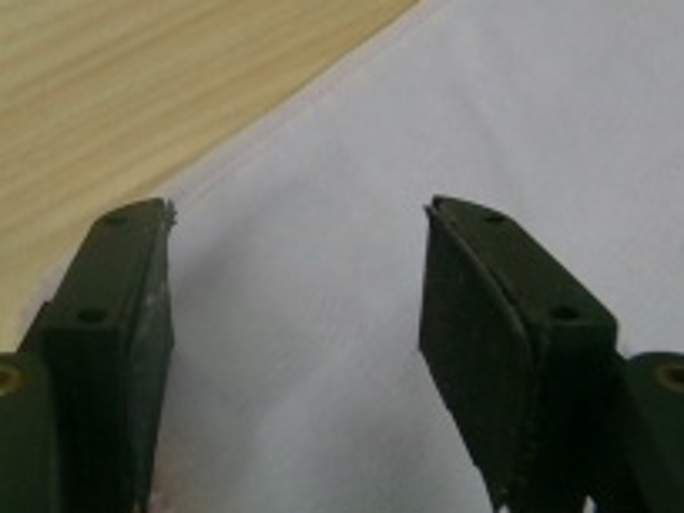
Is the spot at (159, 15) at a shallower depth than the spot at (313, 410)?
Answer: No.
depth of the spot at (360, 38) relative to the spot at (192, 286), how much more
Report lengths in cm.
Answer: 4 cm.
What depth does the camera see the spot at (528, 330) at? Report lengths in cm.
Answer: 8 cm.
What's the length of the vector from the spot at (528, 330) to the spot at (159, 15)? Report lengths in cm.
Answer: 11 cm.
From the camera, how far is the spot at (283, 162)? Report lengths in cm.
Answer: 15 cm.
what depth is the spot at (655, 276) at
Report lengths in cm.
Answer: 17 cm.
How far off is the spot at (313, 410) from the spot at (192, 286)? Report lengths in cm.
Answer: 3 cm.
